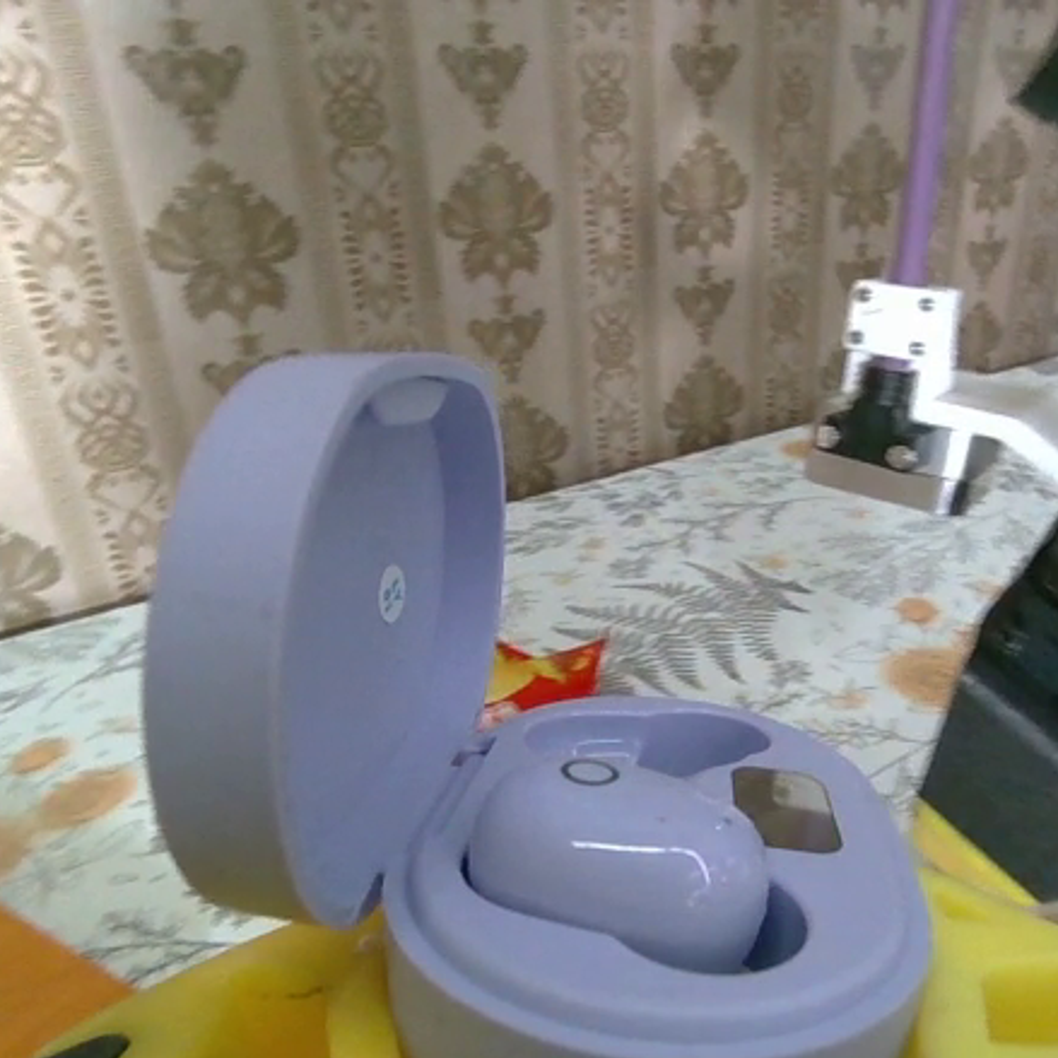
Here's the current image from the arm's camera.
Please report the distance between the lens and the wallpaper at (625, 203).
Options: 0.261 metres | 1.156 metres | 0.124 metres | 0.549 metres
0.549 metres
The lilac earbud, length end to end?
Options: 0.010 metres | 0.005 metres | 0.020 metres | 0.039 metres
0.020 metres
